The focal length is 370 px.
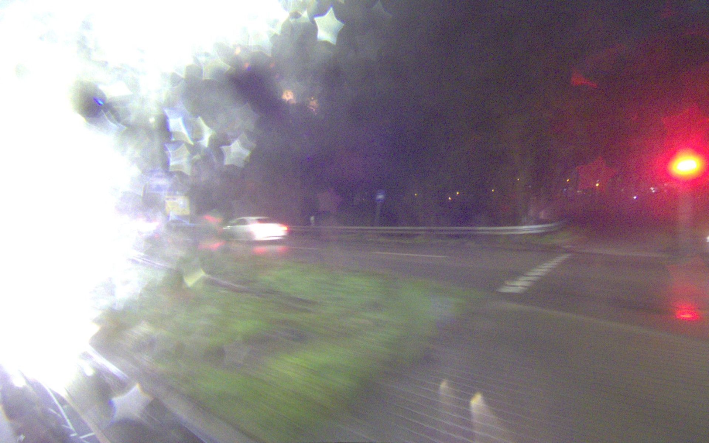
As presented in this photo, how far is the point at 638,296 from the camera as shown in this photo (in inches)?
217

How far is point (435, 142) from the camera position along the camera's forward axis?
2232 cm

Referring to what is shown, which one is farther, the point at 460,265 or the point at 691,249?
the point at 691,249

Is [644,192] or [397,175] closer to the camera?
[644,192]

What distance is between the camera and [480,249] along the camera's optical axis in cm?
1488

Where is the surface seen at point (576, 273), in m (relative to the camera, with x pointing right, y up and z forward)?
(4.76, -1.09, 7.71)

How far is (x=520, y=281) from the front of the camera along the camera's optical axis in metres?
6.90

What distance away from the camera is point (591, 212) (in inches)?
1712

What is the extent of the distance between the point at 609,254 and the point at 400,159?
2975cm

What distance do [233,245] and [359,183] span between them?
38038 mm

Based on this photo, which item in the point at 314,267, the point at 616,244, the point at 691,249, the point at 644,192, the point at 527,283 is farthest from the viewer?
the point at 644,192

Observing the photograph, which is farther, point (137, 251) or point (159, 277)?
point (137, 251)

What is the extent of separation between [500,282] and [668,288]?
2.57m

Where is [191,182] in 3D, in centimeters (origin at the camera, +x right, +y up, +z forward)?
(-413, 96, 964)

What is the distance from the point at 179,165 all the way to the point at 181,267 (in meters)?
3.25

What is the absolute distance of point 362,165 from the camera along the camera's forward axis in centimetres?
6332

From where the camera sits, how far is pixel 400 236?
1976cm

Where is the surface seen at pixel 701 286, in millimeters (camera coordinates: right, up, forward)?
(5894, -1071, 6161)

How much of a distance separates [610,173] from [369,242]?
35.5 m

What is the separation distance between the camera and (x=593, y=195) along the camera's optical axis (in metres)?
50.5

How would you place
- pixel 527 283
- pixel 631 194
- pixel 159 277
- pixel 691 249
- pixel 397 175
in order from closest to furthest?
1. pixel 527 283
2. pixel 159 277
3. pixel 691 249
4. pixel 631 194
5. pixel 397 175

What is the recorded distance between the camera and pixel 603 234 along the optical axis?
55.2 ft

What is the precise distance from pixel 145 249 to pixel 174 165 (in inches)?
91.2
